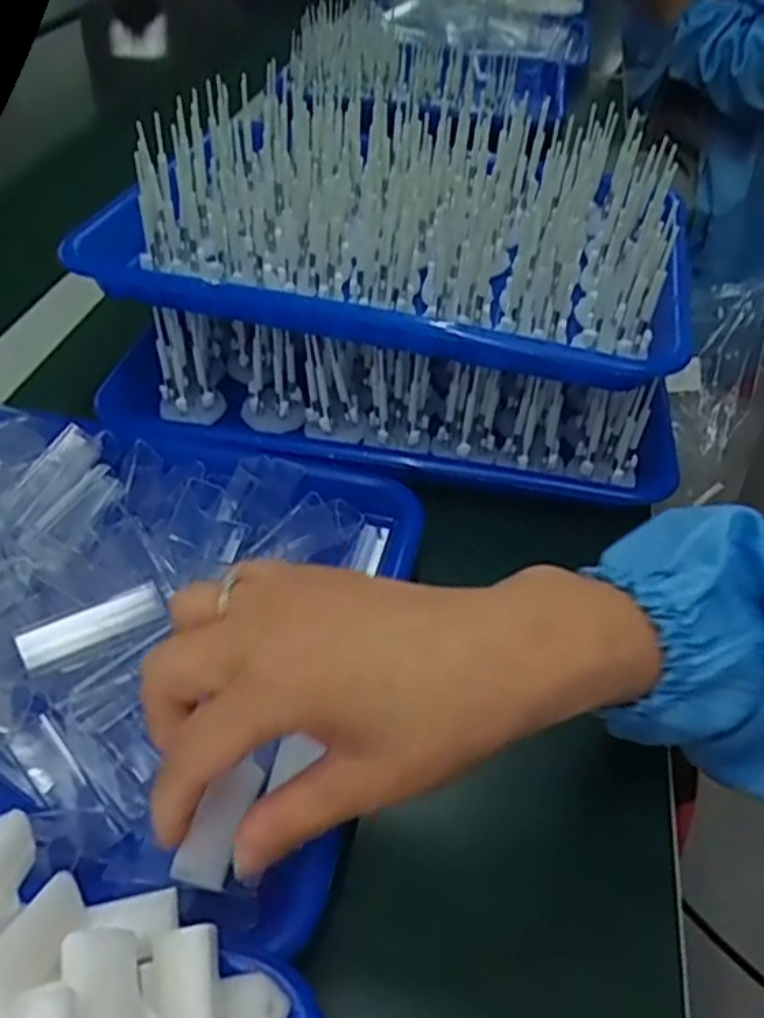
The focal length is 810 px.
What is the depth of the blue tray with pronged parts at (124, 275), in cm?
49.9
